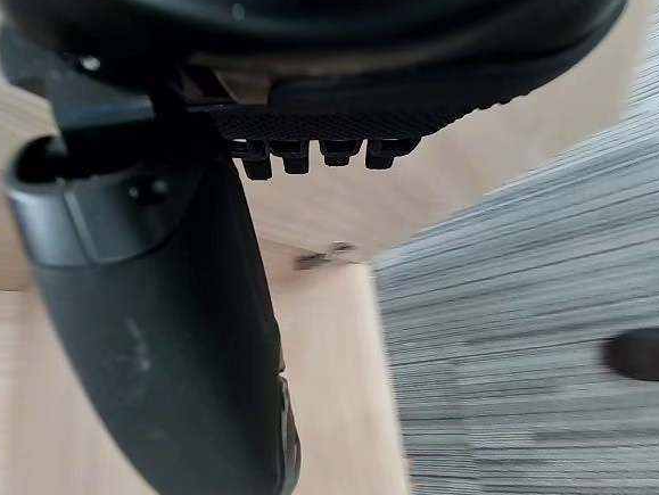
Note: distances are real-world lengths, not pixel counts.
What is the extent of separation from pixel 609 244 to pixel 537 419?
0.279 metres

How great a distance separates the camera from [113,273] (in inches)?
1.76

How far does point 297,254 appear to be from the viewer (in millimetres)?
544

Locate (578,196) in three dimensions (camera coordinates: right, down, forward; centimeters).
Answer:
(38.1, -7.9, 53.2)

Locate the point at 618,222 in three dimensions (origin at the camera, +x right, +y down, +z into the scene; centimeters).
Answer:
(41.7, -3.6, 50.1)

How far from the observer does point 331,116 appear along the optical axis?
0.229 ft

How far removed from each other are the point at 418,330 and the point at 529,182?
0.316 meters

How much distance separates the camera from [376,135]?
85mm

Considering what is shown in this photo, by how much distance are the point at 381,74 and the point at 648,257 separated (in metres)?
0.603

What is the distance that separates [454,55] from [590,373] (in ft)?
1.969

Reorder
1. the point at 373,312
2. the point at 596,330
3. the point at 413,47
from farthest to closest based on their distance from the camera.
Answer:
the point at 373,312 → the point at 596,330 → the point at 413,47

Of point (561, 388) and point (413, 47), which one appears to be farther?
point (561, 388)

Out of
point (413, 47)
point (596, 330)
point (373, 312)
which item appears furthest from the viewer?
point (373, 312)

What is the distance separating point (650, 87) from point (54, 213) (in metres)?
0.721

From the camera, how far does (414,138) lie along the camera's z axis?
91 millimetres

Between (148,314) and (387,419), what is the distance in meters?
0.639

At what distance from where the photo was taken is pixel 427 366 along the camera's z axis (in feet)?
2.026

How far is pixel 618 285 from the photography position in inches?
19.33

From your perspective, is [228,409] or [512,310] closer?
[228,409]

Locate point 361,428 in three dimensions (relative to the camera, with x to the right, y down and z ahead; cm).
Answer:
(5.4, 31.1, 59.6)

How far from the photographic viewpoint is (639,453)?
1.485ft

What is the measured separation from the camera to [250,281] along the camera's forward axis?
0.064 meters
